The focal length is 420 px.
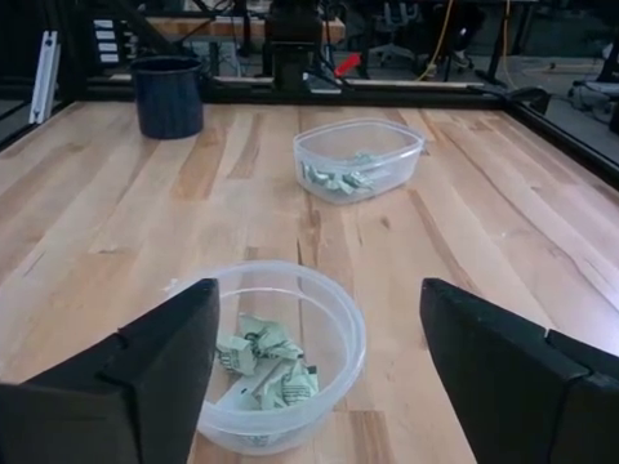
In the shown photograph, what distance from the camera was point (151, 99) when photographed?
20.44 inches

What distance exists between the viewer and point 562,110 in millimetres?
3519

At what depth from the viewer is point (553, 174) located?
20.15 inches

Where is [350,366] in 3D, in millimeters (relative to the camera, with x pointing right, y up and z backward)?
(18, -60, -190)

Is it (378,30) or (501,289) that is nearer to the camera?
(501,289)

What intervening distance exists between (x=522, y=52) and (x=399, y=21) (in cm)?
159.3

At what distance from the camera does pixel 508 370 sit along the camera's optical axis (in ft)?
0.248

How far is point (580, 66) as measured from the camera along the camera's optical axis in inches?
171.03

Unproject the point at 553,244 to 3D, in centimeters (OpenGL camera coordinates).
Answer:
(21.7, -1.1, -38.3)

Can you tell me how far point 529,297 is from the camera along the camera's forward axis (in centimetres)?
32.0

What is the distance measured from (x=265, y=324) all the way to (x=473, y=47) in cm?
435.0

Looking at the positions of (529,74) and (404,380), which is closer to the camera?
(404,380)

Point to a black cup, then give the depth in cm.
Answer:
[167, 96], 51.8 cm

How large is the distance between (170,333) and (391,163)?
37.1 cm

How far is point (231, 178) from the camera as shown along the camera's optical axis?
463 mm

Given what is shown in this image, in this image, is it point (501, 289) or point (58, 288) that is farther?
point (501, 289)

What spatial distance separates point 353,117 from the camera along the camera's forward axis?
0.655 m

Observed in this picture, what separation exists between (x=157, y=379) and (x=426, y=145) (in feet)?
1.826
